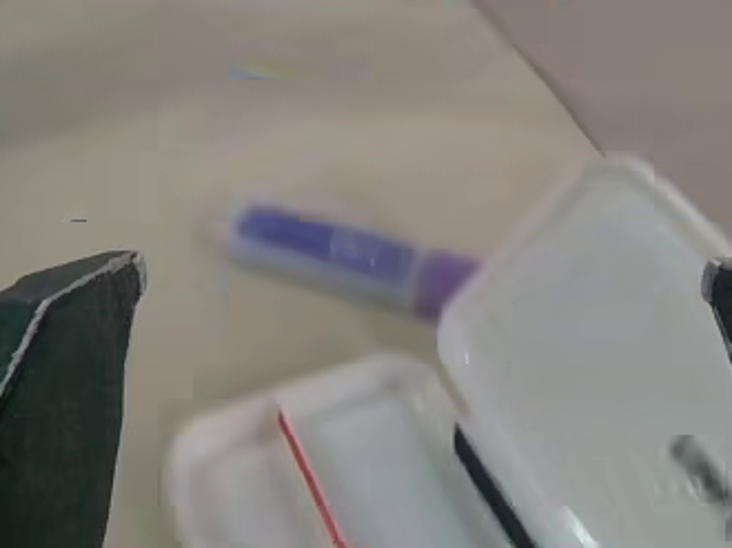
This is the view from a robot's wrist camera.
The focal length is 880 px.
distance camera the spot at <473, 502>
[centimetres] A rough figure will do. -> 26
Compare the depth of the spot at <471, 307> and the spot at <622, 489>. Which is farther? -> spot at <471, 307>
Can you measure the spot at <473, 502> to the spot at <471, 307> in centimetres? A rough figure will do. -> 6
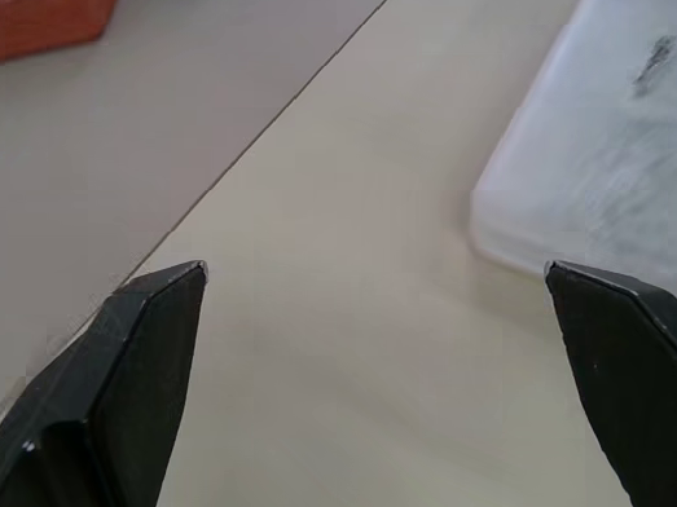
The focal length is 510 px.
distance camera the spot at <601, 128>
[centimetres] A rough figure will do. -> 22
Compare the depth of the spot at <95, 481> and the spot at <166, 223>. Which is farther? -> spot at <166, 223>
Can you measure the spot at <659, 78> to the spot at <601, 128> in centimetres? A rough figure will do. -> 4
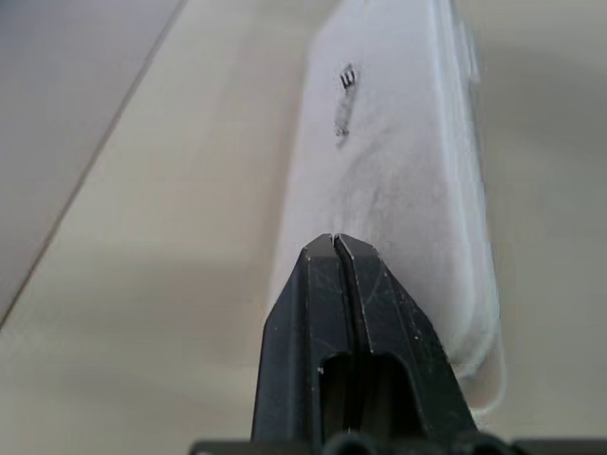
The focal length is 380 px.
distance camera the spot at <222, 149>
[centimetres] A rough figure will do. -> 21
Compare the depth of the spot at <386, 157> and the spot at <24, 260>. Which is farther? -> spot at <24, 260>
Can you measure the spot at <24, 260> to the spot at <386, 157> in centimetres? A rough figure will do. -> 18
